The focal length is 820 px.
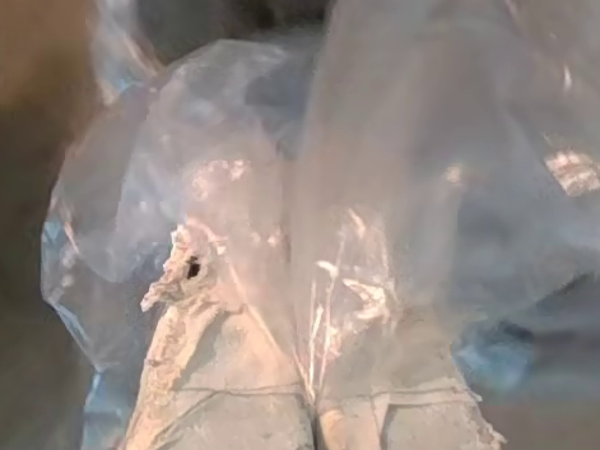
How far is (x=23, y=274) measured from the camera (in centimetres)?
59.7

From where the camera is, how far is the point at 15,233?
1.942ft

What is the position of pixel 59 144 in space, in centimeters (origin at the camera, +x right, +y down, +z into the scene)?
(-17.3, -5.7, 57.4)

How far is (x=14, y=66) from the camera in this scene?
0.57 m

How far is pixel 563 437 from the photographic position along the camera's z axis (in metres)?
0.52

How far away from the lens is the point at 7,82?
1.887 feet

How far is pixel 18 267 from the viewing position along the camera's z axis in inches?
23.50

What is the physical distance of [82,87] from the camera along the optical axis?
0.56 m

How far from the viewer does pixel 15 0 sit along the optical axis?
1.850ft

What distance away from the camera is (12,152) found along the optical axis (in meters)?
0.58
